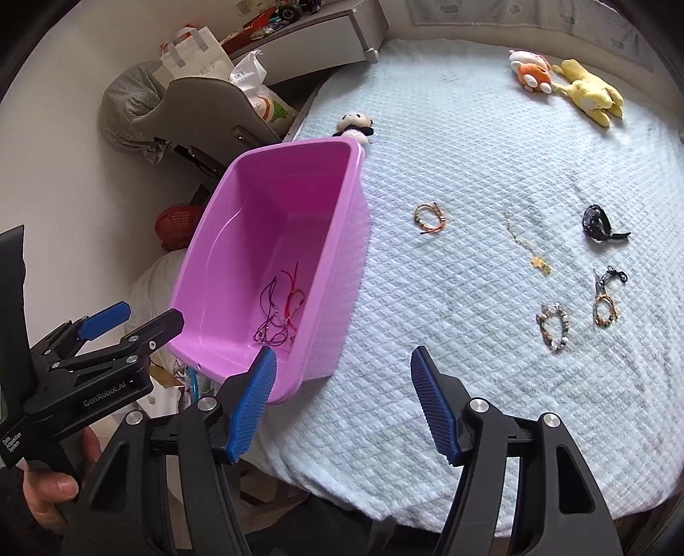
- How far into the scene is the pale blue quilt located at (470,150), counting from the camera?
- About 17.9 in.
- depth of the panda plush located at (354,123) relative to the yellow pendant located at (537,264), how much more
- It's 7.0 in deeper.
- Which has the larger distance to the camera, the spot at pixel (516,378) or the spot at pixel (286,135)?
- The spot at pixel (286,135) is the farther one.
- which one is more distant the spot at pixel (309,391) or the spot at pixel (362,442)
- That would be the spot at pixel (309,391).
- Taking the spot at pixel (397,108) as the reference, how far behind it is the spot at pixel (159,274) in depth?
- Something like 10.7 in.
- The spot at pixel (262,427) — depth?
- 16.9 in or so.
